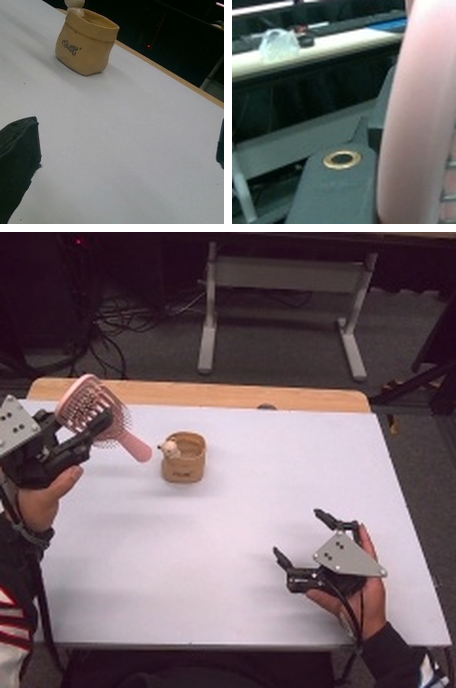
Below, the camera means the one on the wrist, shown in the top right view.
<question>distance from camera to pixel [238, 222]?</question>
<answer>Roughly 6.4 feet.</answer>
<question>what depth is pixel [351, 92] at</question>
<answer>The camera is 6.9 feet from pixel [351, 92].</answer>
<question>How far are pixel [340, 131] and pixel [454, 45] from each other?</question>
<answer>My estimate is 6.1 feet.</answer>
